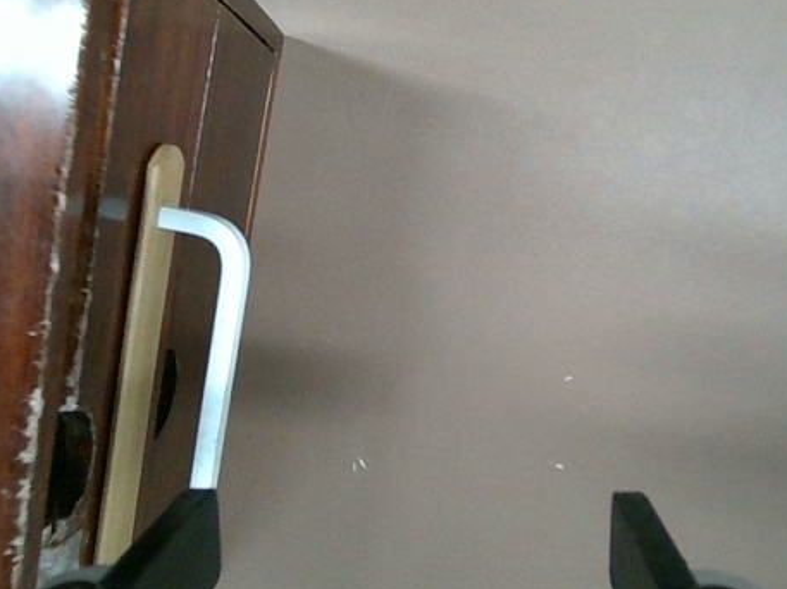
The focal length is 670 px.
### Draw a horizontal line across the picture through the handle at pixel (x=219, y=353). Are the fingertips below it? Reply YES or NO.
YES.

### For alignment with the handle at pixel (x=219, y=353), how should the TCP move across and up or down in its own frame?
3 in to the left, 1 in up.

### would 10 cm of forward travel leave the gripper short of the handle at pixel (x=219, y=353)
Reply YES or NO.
NO.

